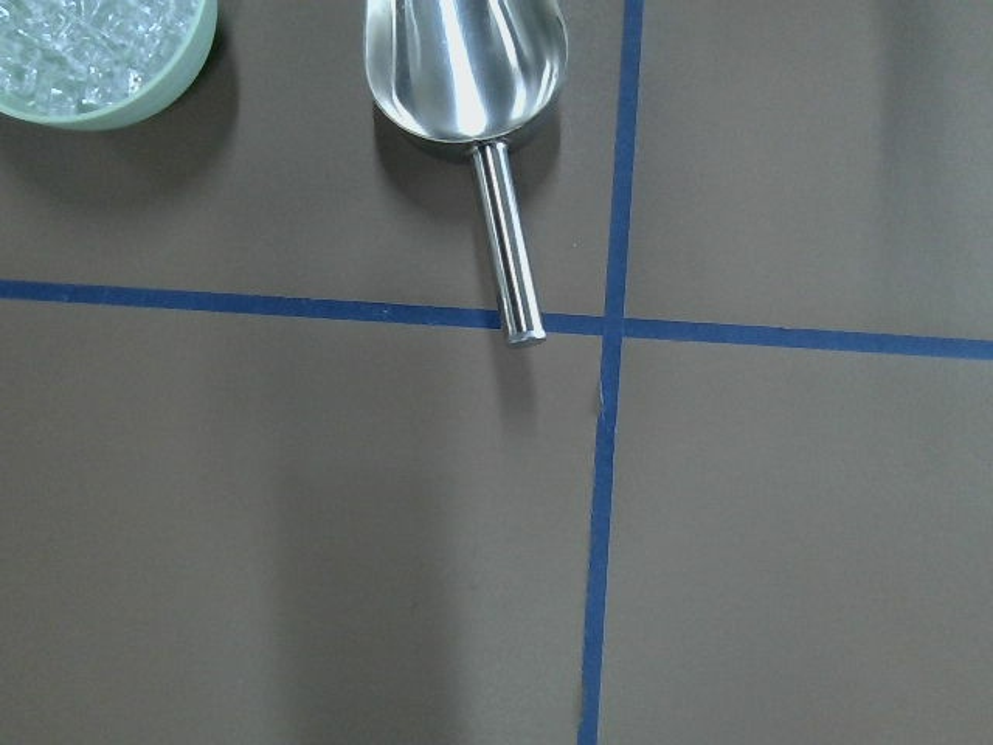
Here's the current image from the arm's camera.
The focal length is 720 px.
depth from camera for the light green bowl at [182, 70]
0.334 meters or so.
